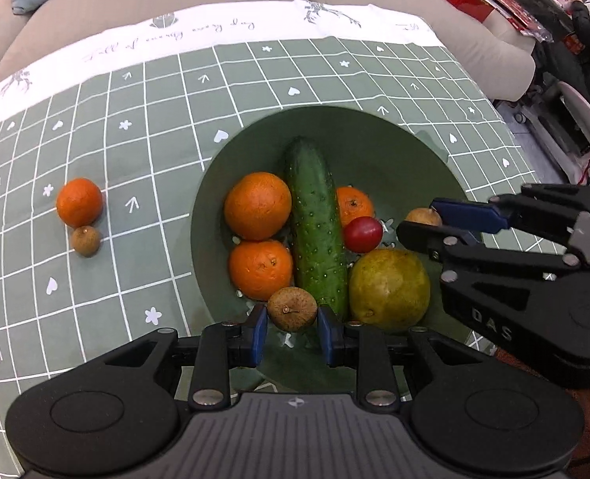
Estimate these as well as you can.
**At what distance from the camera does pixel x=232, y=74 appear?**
30.3 cm

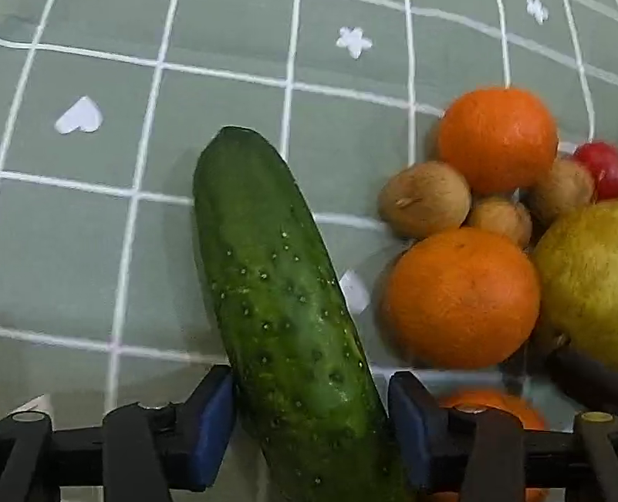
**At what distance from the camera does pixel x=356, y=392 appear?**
13.5 cm

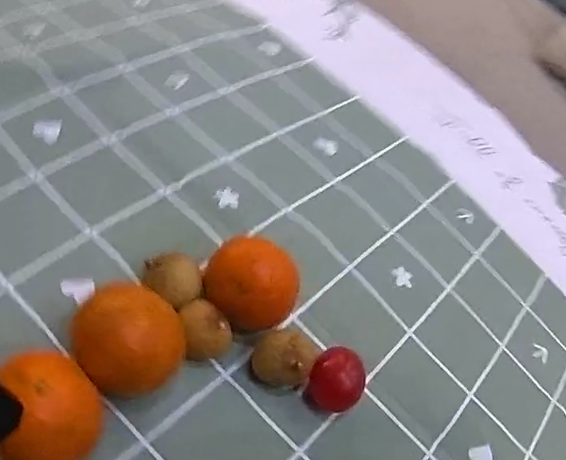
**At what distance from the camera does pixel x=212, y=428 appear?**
23.8 cm

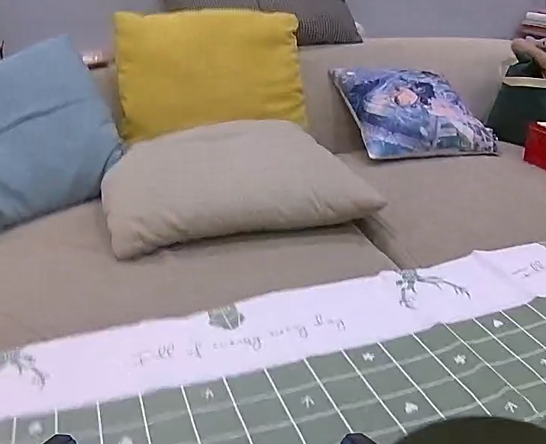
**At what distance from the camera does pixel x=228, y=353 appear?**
65.2 cm

